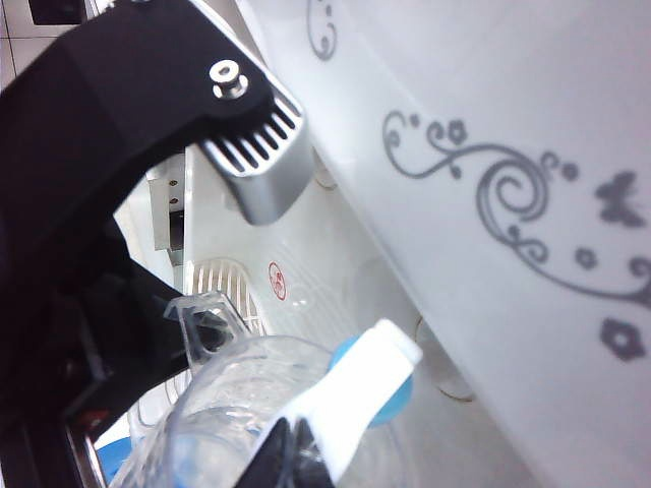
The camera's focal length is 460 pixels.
Operator: The white vertical switch near <351, 390>, left of the hand or right of it?
[A] left [B] right
Robot: B
Operator: Along the approach axis only, how far from the fingertips to the white vertical switch near <351, 390>?
Robot: 0.3 in
